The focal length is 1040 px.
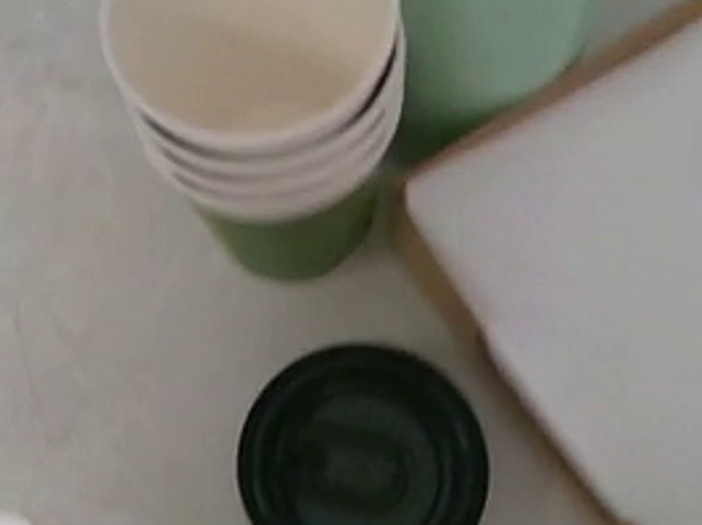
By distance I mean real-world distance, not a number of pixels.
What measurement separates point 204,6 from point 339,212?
3.27 inches

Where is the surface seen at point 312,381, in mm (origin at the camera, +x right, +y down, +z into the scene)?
(-15, 45, 391)

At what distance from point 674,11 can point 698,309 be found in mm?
118

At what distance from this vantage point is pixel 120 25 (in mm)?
308

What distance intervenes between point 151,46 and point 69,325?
6.13 inches

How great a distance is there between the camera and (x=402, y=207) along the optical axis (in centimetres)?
39.9

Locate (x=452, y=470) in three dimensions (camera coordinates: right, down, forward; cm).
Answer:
(3.6, 7.6, 38.0)

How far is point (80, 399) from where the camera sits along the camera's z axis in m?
0.422

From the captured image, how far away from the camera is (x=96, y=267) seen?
1.454 feet

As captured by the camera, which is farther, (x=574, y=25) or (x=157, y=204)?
(x=157, y=204)

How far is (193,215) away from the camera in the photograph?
450mm

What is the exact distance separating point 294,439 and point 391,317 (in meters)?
0.069

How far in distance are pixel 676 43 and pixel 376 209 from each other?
0.442ft

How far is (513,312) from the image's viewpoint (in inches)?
15.18

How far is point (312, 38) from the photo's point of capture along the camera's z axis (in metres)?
0.369

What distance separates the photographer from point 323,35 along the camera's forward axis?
1.193 feet

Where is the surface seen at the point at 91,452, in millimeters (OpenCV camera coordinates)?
(-106, 78, 413)

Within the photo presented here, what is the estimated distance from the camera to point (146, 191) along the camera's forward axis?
45.5 centimetres

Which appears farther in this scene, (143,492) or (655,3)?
(655,3)

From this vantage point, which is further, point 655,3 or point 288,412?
point 655,3

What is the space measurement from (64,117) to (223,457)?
0.177 meters
